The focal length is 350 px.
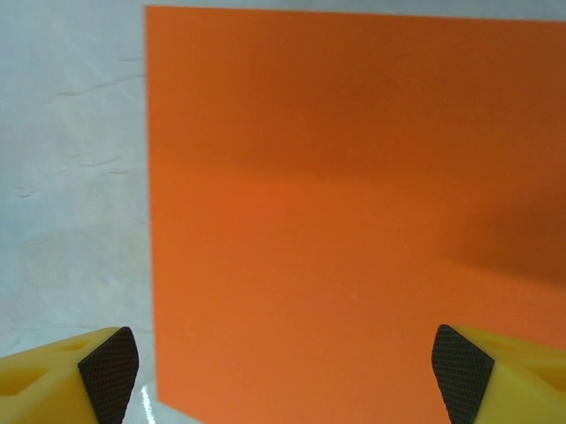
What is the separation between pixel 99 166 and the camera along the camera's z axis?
0.517 feet

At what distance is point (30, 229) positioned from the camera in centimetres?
19.2

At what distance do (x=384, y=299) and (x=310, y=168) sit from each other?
0.054 m

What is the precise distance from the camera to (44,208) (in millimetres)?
182

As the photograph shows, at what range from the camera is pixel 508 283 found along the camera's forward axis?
0.350ft

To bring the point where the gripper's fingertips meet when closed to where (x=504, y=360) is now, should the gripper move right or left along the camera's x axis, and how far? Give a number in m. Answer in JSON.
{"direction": "right", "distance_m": 0.043}

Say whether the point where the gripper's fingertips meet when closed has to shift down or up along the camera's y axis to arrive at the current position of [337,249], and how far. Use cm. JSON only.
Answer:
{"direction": "up", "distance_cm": 2.2}

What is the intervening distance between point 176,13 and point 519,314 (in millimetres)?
152

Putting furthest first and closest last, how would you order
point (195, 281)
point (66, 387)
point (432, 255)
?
point (195, 281), point (432, 255), point (66, 387)

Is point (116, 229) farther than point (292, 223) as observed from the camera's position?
Yes

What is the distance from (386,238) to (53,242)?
0.174m

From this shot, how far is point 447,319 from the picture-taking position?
11.8 cm

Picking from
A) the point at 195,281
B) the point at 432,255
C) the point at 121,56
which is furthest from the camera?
the point at 195,281

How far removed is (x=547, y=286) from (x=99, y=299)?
0.650 feet

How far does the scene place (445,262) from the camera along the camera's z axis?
112mm

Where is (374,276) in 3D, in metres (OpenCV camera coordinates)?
(0.034, 0.022, 0.123)

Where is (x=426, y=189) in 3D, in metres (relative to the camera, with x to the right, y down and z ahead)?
(0.046, -0.007, 0.108)

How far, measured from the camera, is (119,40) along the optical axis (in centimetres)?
13.3

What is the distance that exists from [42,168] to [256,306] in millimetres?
128

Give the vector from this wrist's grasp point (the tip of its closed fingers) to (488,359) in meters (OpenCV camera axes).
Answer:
(0.041, -0.006, -0.023)

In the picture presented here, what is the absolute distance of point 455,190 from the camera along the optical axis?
10.4cm

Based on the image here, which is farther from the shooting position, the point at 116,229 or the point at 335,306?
the point at 116,229

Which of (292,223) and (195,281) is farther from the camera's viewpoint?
(195,281)

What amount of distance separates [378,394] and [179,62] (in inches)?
5.86

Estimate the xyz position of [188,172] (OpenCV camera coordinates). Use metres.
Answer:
(-0.036, -0.016, 0.140)

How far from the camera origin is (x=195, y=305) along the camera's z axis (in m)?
0.161

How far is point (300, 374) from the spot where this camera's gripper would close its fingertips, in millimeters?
67
